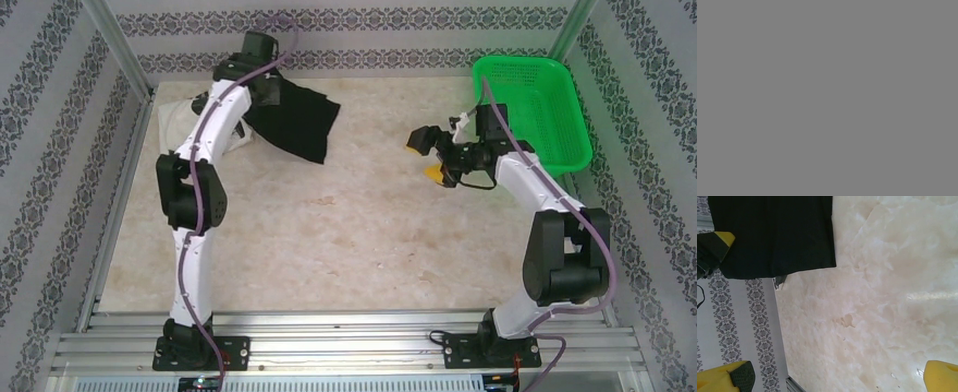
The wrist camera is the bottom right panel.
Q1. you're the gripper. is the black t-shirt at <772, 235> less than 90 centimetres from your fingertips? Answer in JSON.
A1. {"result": true}

